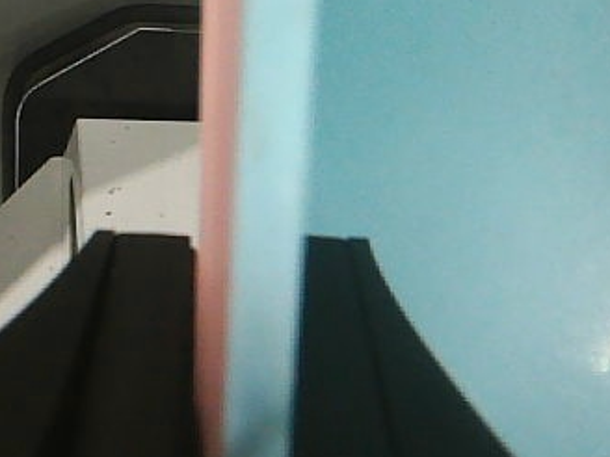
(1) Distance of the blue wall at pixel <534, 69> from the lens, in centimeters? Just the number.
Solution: 17.9
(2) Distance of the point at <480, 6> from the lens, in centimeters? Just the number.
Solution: 17.5
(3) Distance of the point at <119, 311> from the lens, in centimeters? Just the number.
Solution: 9.9
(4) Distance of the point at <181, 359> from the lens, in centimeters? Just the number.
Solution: 9.2
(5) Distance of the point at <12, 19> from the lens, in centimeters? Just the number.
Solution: 98.5
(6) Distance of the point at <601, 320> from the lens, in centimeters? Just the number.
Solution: 20.0
